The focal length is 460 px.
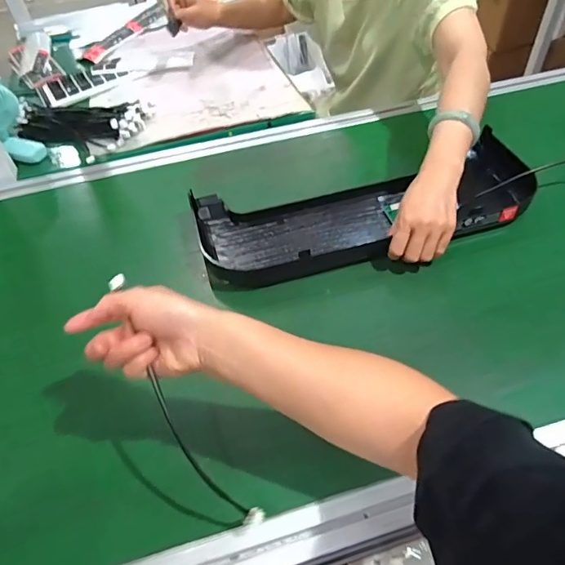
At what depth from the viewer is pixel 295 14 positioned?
3.572 ft

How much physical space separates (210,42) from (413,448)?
1057 millimetres

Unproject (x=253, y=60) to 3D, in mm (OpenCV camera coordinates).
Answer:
(-66, -501, 1028)

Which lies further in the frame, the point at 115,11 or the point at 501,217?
the point at 115,11

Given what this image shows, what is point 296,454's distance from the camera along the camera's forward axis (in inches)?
18.77

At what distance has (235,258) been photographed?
24.61 inches

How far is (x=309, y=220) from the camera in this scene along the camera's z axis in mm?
683

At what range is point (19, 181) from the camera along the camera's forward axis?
78.1 centimetres

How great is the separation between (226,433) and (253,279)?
20.1 centimetres

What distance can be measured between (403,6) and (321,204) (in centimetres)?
42.6

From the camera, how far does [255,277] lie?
593 millimetres

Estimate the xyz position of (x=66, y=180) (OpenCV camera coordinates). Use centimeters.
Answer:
(-37.7, -17.8, 79.5)

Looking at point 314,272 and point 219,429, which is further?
point 314,272

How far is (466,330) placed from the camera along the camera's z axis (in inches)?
24.45

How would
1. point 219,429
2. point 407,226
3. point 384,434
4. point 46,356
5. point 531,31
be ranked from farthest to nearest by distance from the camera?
point 531,31 → point 46,356 → point 407,226 → point 219,429 → point 384,434

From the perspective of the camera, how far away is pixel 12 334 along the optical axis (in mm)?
653

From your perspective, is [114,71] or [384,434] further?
[114,71]

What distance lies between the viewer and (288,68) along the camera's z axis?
78.32 inches

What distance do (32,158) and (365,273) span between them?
63.7 cm

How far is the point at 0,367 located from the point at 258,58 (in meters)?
0.82

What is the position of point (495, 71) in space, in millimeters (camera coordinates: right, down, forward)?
(959, -952, 2052)

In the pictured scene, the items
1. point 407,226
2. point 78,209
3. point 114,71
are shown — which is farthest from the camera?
point 114,71

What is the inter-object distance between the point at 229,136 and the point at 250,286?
15.23 inches
